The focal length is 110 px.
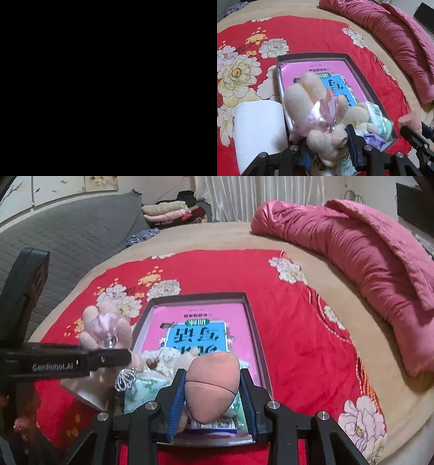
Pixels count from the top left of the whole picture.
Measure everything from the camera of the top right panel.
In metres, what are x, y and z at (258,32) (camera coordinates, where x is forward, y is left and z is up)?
(0.356, 0.294, 0.253)

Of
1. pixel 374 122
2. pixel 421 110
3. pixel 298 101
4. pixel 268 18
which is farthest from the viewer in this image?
pixel 268 18

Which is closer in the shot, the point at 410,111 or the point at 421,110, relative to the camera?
the point at 410,111

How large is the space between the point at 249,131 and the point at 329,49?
36.9 cm

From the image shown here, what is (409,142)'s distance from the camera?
3.86 inches

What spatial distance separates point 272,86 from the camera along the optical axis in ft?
0.775

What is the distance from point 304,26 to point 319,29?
0.075 metres

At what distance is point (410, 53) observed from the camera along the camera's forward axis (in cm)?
44.0

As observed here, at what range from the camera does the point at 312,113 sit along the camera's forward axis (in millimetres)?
77

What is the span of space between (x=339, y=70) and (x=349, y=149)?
10.33 inches

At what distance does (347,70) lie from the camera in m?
0.334

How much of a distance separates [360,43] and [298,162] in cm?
56.7

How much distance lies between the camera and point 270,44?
0.329 m

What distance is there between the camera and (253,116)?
0.381ft

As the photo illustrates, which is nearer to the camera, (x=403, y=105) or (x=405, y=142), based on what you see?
(x=405, y=142)

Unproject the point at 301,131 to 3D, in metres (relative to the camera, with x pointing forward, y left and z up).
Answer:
(0.074, 0.019, -0.032)

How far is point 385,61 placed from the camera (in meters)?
0.489
